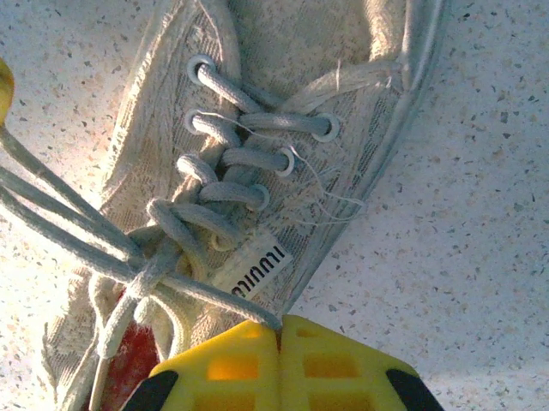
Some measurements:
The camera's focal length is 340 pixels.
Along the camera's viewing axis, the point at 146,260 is nine centimetres out.
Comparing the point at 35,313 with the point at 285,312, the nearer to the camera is the point at 285,312.
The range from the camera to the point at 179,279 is eight centimetres.
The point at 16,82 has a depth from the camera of fifteen centimetres.
